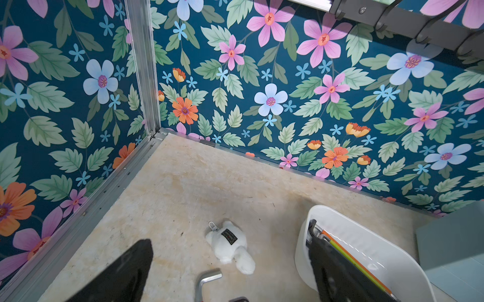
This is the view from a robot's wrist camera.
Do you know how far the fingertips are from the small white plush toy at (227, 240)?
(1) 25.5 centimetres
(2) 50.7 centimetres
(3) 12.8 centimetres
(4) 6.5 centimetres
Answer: 1
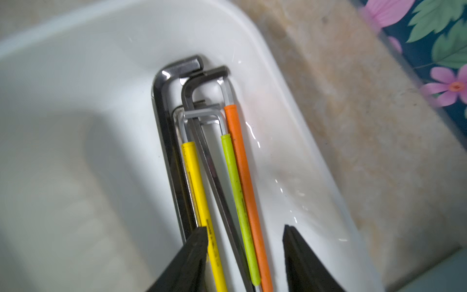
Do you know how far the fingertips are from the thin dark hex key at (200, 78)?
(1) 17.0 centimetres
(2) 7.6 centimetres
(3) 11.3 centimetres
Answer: 3
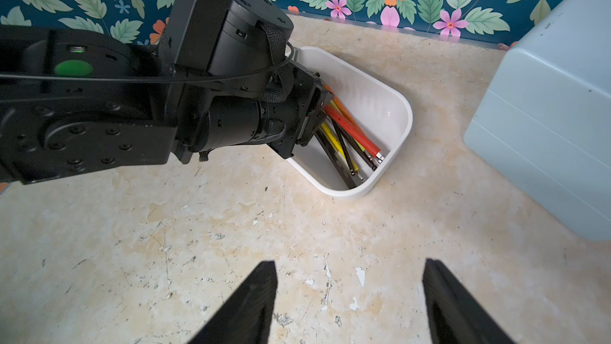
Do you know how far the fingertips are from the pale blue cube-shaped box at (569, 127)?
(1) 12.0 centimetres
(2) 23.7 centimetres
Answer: 2
